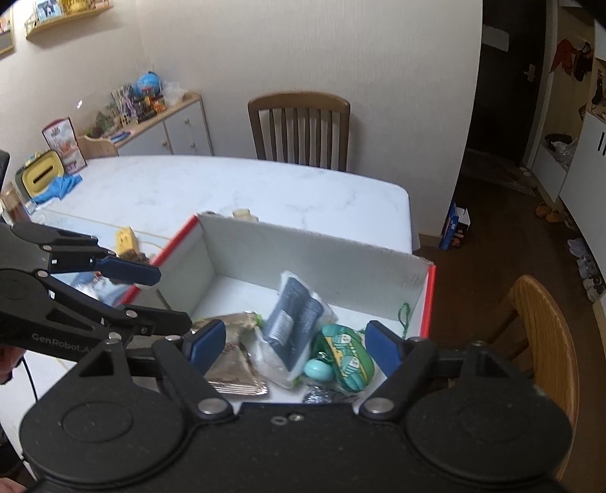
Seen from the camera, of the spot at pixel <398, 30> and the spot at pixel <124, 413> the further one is the spot at pixel <398, 30>.
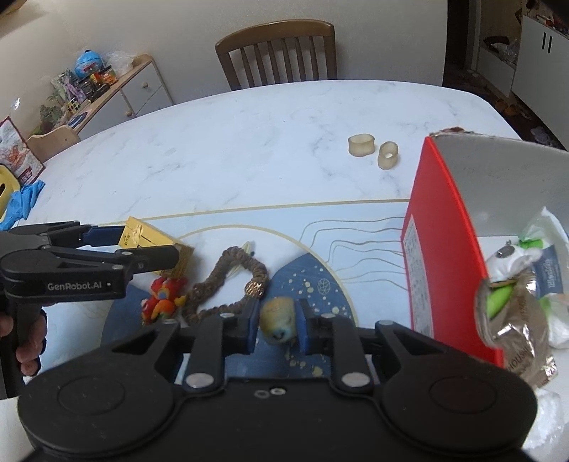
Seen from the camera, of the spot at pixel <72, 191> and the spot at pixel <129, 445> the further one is the spot at pixel <72, 191>.
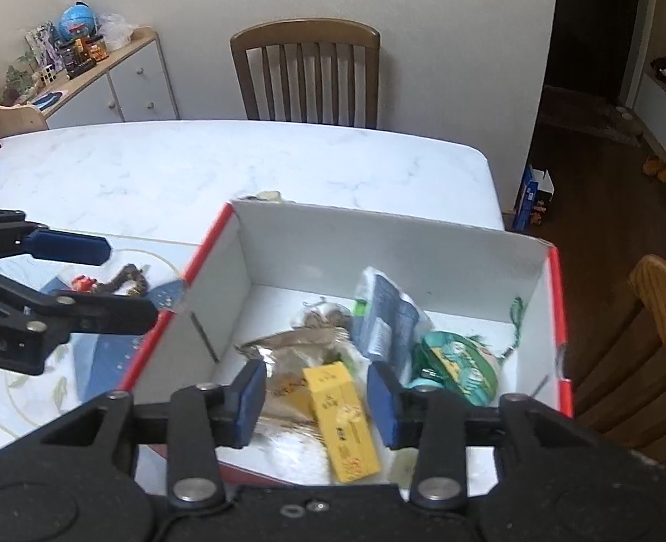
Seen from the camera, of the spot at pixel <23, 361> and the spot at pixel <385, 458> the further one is the spot at pixel <385, 458>.
